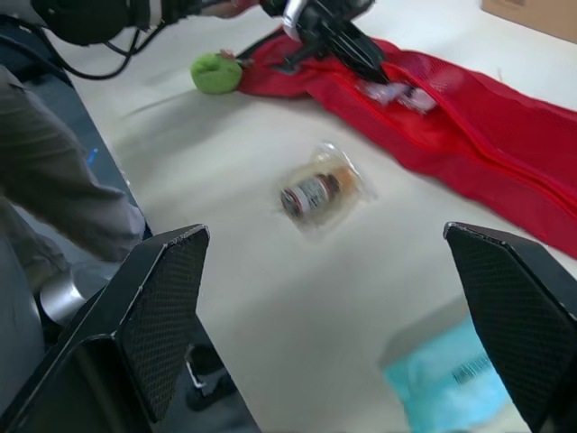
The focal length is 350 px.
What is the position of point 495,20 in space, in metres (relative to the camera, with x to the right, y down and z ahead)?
(0.268, -0.256, 0.452)

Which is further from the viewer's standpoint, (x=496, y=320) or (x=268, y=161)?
(x=268, y=161)

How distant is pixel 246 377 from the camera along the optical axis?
0.724 ft

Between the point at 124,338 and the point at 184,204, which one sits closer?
the point at 124,338

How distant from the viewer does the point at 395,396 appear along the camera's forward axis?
207 mm

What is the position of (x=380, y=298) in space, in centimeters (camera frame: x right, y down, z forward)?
(6.3, 5.7, 24.6)

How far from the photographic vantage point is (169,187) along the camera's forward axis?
1.072 feet

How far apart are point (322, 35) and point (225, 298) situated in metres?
0.256

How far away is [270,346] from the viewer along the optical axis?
23.1 cm

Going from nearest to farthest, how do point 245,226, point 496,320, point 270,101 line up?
point 496,320 → point 245,226 → point 270,101

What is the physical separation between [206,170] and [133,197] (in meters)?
0.071

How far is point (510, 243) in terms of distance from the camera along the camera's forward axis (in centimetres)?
7.6

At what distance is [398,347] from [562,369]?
0.574 feet

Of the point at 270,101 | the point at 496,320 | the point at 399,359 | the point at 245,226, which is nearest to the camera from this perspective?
the point at 496,320

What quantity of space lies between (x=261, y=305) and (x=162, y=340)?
185 mm

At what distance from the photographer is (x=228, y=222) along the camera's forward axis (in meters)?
0.296

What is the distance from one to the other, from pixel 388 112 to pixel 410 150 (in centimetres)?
5.0

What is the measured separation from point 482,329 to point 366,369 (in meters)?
0.151

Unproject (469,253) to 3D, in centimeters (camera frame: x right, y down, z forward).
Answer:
(4.6, 1.0, 9.0)

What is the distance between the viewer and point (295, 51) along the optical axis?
1.177 ft

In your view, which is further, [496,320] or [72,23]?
[72,23]

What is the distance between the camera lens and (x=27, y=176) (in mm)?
832

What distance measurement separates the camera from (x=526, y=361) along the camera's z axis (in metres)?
0.068
